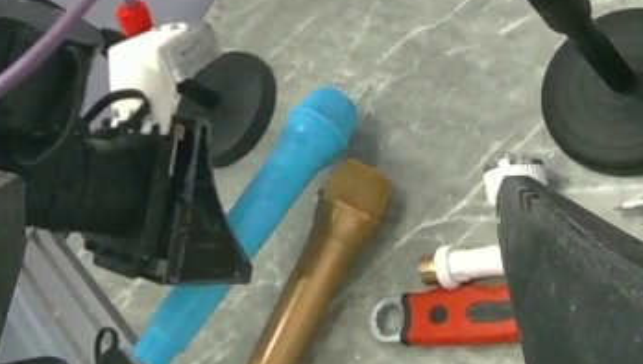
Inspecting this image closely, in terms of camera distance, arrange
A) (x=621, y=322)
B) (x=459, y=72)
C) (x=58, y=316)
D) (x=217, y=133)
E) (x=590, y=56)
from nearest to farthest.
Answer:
(x=621, y=322) < (x=590, y=56) < (x=459, y=72) < (x=217, y=133) < (x=58, y=316)

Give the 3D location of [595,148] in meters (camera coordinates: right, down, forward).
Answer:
(0.167, -0.021, 0.498)

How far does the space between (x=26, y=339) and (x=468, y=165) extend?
47.7 cm

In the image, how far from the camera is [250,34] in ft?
2.439

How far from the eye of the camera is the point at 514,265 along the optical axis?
0.465 feet

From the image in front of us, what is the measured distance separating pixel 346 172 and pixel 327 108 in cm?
4.7

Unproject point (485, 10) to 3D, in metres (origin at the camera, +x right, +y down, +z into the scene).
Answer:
(0.122, -0.129, 0.594)

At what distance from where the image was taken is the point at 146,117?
1.567 ft

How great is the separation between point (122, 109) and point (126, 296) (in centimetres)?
29.8

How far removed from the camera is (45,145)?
1.355 feet

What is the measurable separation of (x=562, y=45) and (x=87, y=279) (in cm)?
48.2

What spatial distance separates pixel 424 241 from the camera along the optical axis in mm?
565

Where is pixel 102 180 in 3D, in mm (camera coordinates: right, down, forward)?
(-123, -1, 449)

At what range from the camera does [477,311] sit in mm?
508

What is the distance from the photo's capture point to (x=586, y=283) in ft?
0.345

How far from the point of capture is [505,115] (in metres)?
0.558

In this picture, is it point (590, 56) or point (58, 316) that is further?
point (58, 316)

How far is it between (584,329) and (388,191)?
465 mm

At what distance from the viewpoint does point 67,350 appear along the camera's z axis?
0.745m

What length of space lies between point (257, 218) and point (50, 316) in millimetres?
325

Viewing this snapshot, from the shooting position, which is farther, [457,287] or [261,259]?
[261,259]

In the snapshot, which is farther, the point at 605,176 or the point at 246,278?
the point at 246,278

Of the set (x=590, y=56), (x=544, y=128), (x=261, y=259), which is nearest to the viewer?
(x=590, y=56)
